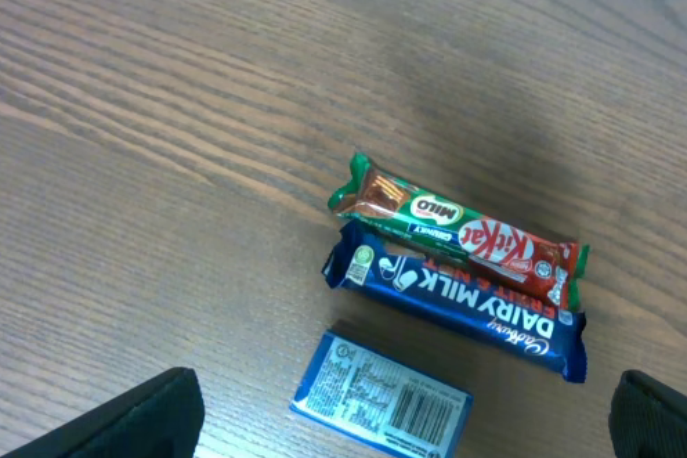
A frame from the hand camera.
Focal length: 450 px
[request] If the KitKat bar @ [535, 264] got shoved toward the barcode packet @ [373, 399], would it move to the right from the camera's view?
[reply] No.
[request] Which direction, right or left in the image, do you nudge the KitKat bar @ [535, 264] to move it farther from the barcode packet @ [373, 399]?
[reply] Right.
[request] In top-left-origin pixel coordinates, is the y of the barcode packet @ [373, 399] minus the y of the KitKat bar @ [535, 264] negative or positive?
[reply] Positive.
